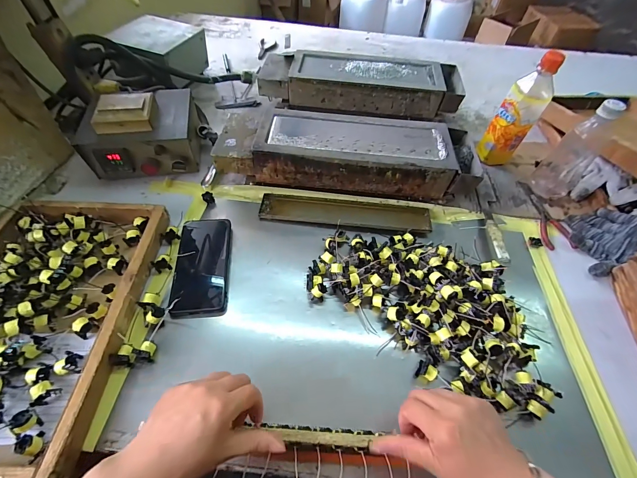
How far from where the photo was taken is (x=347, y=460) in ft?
1.078

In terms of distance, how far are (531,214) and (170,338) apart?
0.643 m

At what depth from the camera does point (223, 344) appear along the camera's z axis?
0.403 meters

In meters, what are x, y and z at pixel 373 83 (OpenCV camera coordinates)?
(0.118, -0.335, 0.655)

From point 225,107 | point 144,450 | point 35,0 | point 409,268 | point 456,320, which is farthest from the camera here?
point 225,107

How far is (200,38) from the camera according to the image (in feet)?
2.494

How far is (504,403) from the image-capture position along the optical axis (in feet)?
1.184

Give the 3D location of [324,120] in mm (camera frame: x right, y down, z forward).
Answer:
(10, -219, 564)

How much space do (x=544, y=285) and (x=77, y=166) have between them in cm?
84.9

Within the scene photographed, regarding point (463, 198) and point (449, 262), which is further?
point (463, 198)

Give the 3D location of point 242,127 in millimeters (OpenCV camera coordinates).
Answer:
(-140, -206, 561)

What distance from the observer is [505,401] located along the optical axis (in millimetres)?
360

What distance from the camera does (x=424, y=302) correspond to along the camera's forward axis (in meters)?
0.412

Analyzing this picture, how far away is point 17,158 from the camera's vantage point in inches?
19.80

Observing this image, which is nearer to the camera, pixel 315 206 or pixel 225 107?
pixel 315 206

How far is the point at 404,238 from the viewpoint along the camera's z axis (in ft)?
1.663

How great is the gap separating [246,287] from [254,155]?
21.9 cm

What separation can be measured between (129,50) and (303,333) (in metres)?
0.678

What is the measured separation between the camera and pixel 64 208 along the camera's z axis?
19.14 inches

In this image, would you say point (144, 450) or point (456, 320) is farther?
point (456, 320)

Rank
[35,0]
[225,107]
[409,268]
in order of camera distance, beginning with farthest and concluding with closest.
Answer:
[225,107], [35,0], [409,268]

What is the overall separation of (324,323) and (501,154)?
0.509m

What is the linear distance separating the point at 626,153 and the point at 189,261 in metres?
0.737
